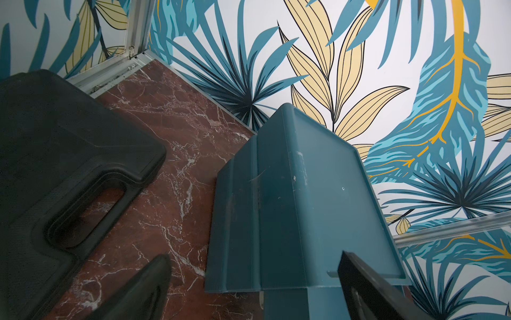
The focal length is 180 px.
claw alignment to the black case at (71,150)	left 22.0 cm / up 0.0 cm
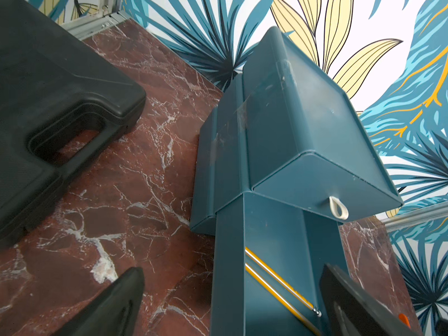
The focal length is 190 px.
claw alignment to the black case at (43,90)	left 20.5 cm / up 6.6 cm
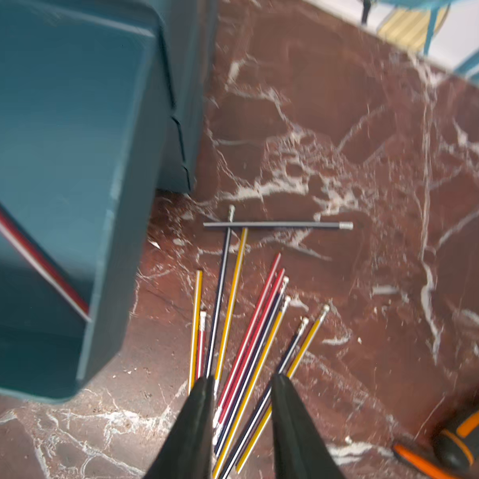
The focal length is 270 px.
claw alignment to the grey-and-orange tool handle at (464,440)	right 23.6 cm / down 22.0 cm
